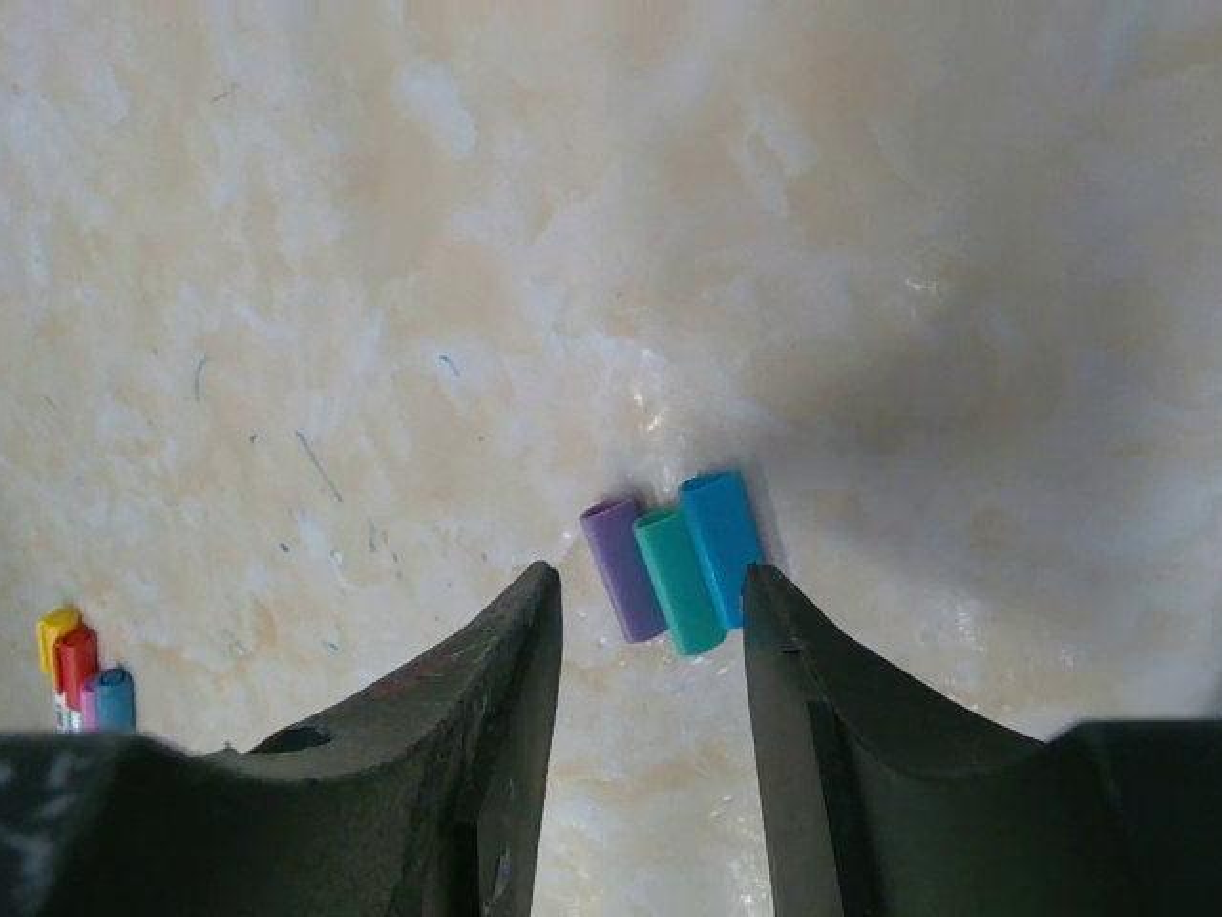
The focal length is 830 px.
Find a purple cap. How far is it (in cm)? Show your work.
Location: (610, 516)
Endpoints: (607, 502), (642, 641)
Span in the image = √((642 - 607)² + (641 - 502)²) = 143 px
True span ≈ 3.1 cm
Distance = focal length × true span / span in the image = 830 × 3.1 / 143 = 18.0 cm
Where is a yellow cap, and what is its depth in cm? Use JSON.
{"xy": [63, 619], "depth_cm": 34.8}
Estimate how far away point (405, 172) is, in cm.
18.7
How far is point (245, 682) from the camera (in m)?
0.295
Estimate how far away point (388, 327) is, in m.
0.204
